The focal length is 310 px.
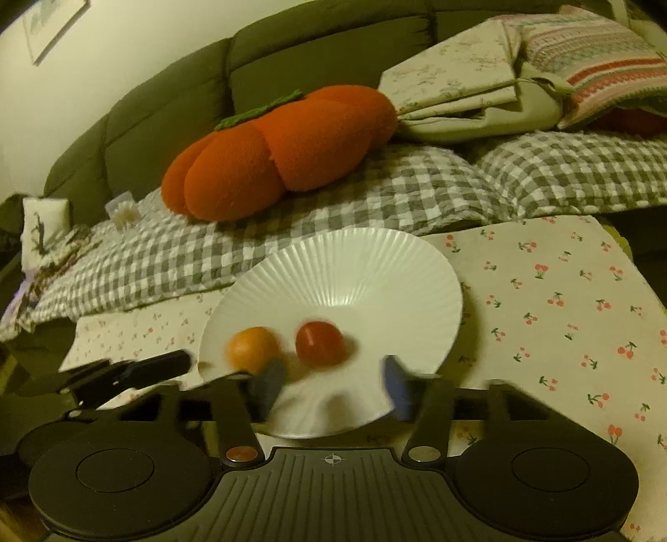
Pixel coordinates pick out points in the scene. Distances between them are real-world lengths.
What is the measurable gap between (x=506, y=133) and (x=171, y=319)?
1.784ft

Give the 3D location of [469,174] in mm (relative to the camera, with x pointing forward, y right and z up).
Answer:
(345, 168, 142)

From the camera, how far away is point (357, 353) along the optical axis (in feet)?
0.78

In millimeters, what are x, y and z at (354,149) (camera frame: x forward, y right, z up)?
(326, 22, 157)

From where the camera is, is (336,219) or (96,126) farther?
(96,126)

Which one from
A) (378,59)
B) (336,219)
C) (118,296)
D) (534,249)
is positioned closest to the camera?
(534,249)

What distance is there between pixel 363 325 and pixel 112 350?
0.36 metres

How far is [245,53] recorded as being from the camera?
2.261ft

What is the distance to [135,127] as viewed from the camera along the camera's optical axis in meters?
0.80

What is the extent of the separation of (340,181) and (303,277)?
0.15 meters

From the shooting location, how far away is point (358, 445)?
0.597ft

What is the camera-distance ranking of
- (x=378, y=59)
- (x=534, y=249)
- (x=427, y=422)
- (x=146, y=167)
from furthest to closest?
(x=146, y=167) > (x=378, y=59) > (x=534, y=249) > (x=427, y=422)

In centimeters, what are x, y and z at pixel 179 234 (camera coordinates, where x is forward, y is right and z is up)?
(41.0, -22.7, 8.0)

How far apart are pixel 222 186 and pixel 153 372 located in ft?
0.74

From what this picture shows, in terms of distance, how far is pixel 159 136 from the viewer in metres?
0.79

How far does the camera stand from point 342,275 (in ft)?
0.97

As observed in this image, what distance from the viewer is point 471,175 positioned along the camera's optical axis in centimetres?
34.6

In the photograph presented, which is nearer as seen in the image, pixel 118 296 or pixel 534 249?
pixel 534 249

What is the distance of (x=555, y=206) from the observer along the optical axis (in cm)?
26.3

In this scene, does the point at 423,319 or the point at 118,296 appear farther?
the point at 118,296

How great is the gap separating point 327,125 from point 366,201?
0.321ft

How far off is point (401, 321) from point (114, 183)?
1.16 meters

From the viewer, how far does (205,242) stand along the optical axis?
384mm
